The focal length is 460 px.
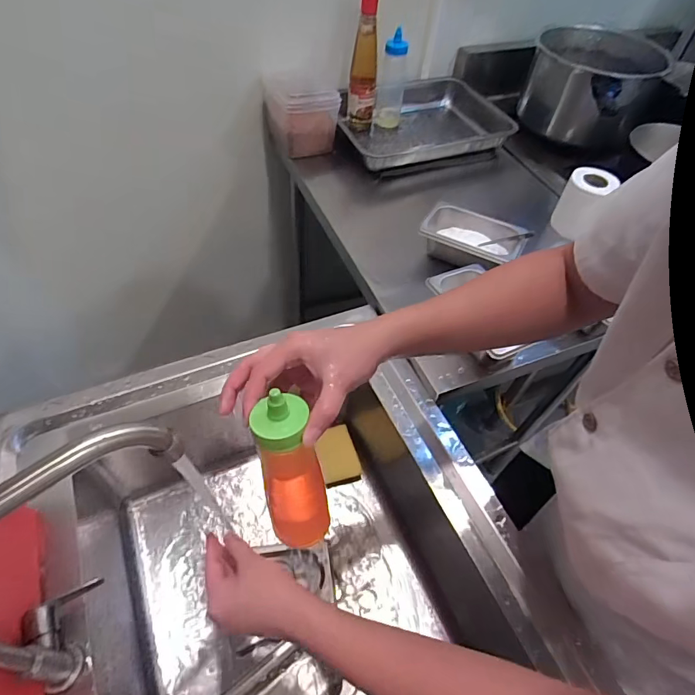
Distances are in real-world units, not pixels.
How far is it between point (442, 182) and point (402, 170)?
96 millimetres

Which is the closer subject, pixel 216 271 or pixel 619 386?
pixel 619 386

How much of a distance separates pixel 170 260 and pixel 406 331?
41.57 inches

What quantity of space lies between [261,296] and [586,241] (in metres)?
1.188

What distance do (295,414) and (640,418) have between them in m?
0.267

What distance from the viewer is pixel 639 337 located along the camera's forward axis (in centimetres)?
33.4

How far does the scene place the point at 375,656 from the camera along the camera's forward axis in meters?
0.362

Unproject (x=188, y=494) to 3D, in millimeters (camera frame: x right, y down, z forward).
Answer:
(-268, 248, 771)

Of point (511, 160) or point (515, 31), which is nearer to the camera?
point (511, 160)

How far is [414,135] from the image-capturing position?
1.101 m

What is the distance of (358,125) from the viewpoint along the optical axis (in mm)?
1060

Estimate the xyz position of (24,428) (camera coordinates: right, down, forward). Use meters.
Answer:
(-0.421, 0.105, 0.593)

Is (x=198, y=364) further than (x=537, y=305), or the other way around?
(x=198, y=364)

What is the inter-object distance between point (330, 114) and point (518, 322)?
70.7 cm

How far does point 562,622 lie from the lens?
1.639ft

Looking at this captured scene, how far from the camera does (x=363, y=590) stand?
708mm

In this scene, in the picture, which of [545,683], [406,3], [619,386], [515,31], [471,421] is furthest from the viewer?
[471,421]

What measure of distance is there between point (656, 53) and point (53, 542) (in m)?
1.465

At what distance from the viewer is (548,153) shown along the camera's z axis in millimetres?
1067

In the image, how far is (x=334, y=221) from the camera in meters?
1.000

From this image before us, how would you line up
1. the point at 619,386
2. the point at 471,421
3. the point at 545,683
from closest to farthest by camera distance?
1. the point at 545,683
2. the point at 619,386
3. the point at 471,421

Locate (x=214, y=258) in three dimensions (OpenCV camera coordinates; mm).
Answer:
(-394, -262, 1345)

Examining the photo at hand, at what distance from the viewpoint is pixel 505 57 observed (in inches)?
44.95
